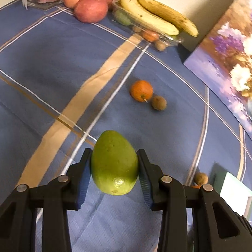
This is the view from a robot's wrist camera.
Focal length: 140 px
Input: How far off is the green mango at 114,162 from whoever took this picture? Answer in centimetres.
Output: 8.9cm
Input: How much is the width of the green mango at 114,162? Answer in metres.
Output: 0.033m
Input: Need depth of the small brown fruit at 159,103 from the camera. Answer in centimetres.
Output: 22.3cm
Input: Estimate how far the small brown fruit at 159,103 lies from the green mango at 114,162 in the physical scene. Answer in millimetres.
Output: 162mm
